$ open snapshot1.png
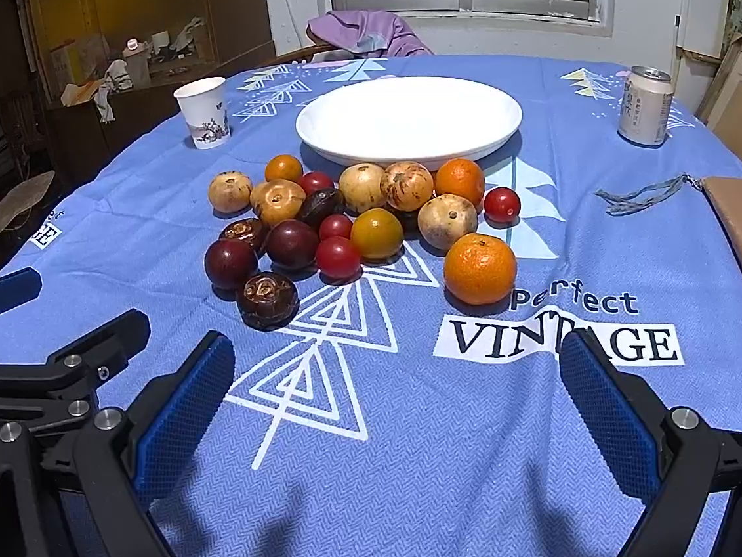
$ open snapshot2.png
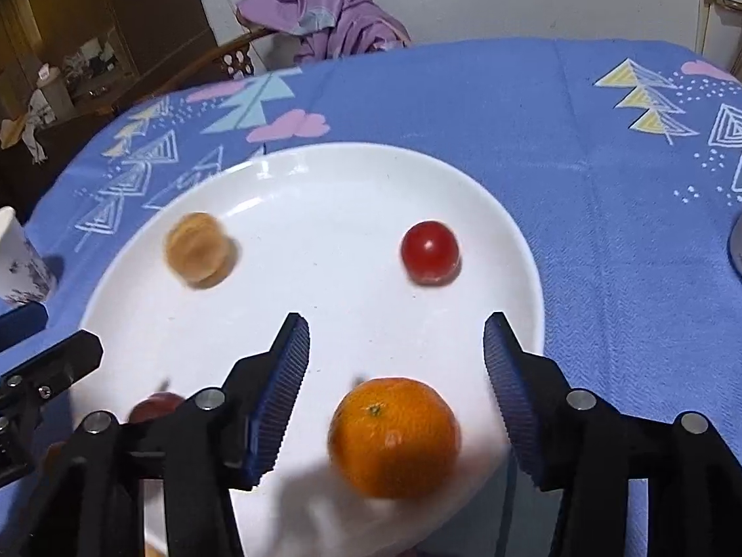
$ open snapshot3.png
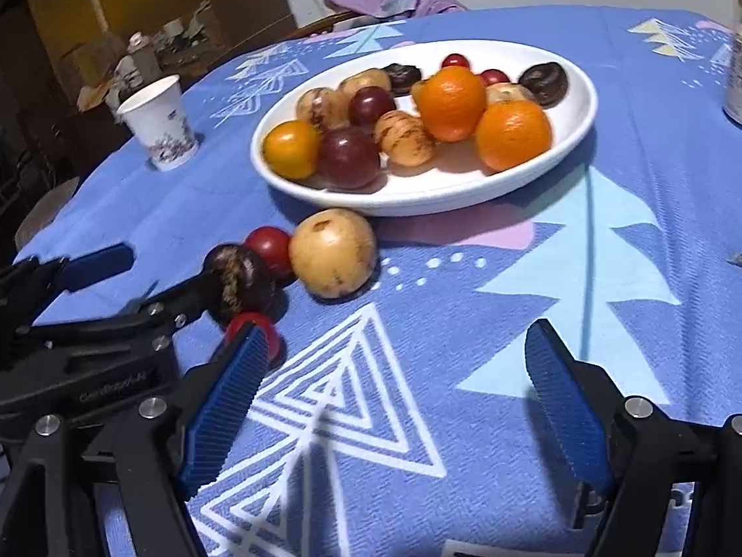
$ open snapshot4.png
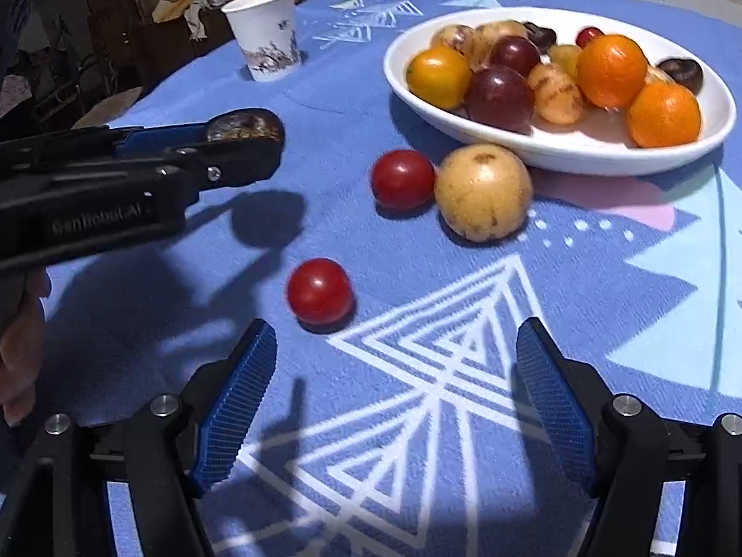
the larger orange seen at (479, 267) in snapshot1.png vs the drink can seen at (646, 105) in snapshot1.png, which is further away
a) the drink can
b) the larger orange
a
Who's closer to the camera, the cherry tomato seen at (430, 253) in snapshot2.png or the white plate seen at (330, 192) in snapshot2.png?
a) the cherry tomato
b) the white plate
a
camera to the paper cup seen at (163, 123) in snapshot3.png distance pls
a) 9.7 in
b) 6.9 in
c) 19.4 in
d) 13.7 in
d
